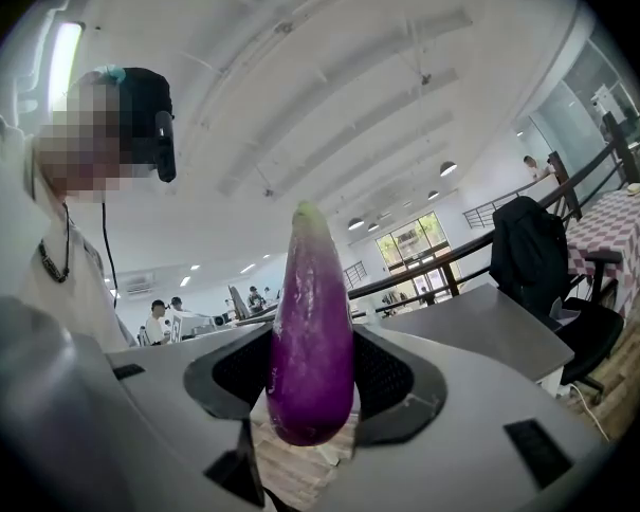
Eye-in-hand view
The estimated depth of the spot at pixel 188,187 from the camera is 2.262 m.
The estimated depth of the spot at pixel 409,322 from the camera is 0.906 m.
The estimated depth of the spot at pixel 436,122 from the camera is 2.952 m.
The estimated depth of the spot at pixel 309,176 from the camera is 3.857 m.
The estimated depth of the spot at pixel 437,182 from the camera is 5.619 m.
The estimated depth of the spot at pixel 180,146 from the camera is 1.406 m.
